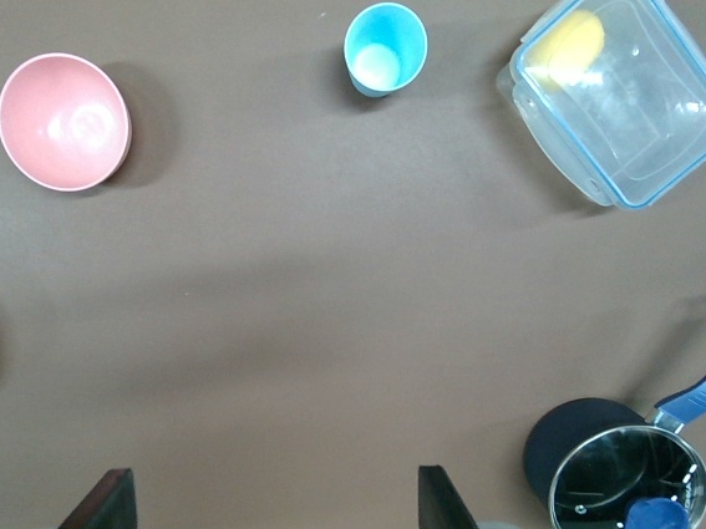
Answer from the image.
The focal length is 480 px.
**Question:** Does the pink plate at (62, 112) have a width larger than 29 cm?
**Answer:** No

